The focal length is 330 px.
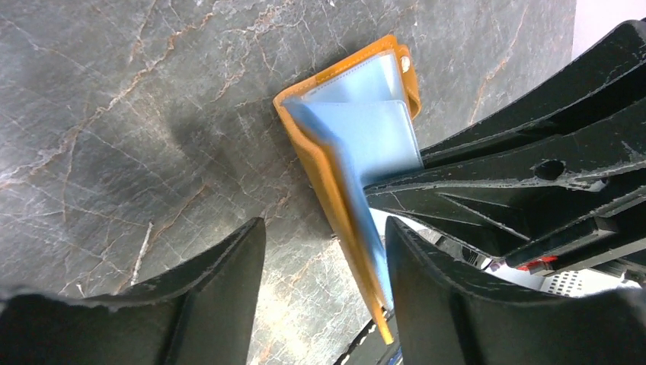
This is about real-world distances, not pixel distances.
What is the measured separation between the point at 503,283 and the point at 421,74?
196 millimetres

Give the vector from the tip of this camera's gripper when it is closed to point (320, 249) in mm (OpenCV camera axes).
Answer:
(-3, 23, 57)

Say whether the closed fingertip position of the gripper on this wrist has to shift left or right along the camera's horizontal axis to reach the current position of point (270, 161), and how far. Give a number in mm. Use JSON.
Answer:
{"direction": "left", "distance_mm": 28}

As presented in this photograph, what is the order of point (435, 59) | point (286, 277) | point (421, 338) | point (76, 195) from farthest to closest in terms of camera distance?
point (435, 59) > point (286, 277) > point (76, 195) > point (421, 338)

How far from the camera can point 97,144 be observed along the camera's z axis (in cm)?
11.7

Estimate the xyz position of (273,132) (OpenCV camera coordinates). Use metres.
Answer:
(-0.027, -0.026, 0.166)

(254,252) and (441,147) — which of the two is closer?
(254,252)

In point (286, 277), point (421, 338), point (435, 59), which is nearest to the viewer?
point (421, 338)

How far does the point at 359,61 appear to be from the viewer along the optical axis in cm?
18.0

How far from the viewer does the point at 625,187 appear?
0.11 metres

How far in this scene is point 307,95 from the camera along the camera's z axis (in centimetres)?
15.9

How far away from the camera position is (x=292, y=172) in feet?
0.59

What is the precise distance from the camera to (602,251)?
0.442 ft

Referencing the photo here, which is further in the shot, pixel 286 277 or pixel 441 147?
pixel 286 277

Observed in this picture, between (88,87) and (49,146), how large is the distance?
2.3 cm

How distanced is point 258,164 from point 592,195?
0.14 metres

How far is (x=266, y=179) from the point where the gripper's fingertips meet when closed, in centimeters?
4.1

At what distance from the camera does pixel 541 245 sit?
0.489 feet

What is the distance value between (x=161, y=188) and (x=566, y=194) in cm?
16.8

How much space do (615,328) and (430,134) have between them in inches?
9.66

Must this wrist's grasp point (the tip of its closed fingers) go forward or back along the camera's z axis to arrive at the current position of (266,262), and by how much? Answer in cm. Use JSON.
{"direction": "forward", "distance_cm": 3.0}

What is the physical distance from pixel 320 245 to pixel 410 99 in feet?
0.36

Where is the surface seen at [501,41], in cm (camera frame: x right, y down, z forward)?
(17.0, -14.0, 32.1)

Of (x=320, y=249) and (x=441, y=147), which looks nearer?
(x=441, y=147)

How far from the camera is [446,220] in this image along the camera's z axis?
6.66 inches

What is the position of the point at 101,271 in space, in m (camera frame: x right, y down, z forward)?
(-0.087, 0.034, 0.126)

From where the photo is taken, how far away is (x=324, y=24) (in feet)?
0.56
